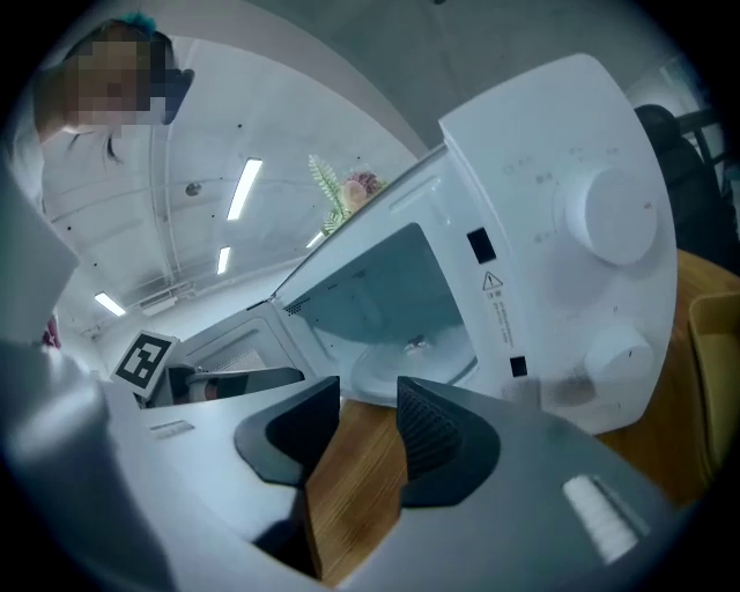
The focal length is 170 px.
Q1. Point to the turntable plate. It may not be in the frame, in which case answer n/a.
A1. [409, 355]

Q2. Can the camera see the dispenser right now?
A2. No

